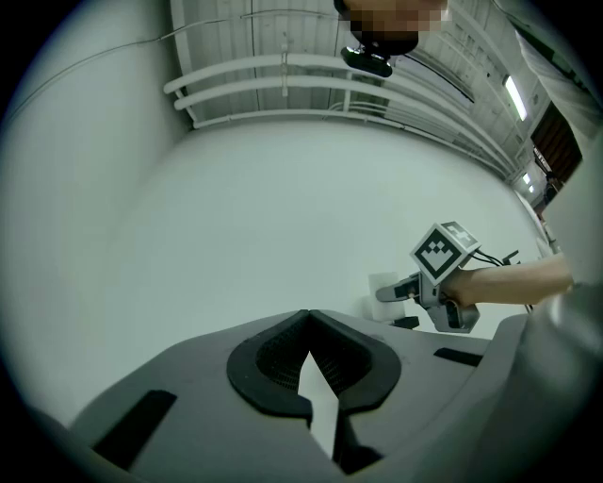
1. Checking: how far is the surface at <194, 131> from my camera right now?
Approximately 98.4 centimeters.
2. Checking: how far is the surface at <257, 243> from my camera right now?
Approximately 41.1 centimeters.
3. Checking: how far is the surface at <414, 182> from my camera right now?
Approximately 62.1 centimeters.
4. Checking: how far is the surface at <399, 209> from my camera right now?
Approximately 50.8 centimeters.
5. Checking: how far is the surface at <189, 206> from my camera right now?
Approximately 48.6 centimeters.
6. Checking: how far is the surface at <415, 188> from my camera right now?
Approximately 59.6 centimeters.
